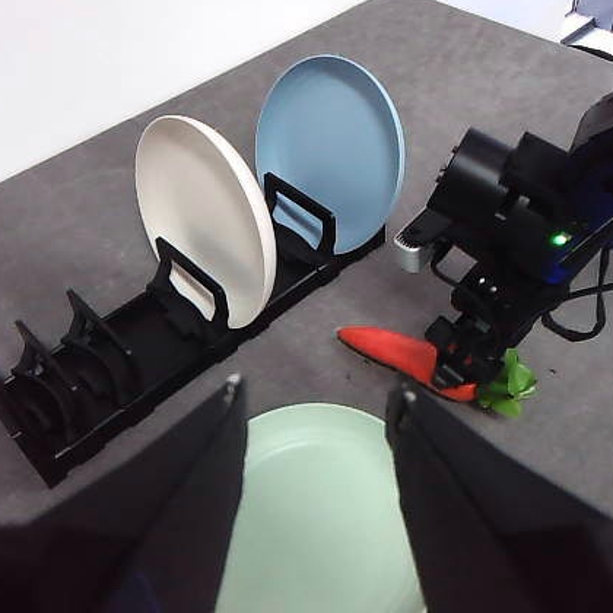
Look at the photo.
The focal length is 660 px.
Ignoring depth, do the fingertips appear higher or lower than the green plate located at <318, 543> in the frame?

Higher.

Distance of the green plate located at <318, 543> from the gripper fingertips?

41.5 cm.

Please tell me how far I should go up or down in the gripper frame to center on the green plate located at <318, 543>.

30.0 cm down.

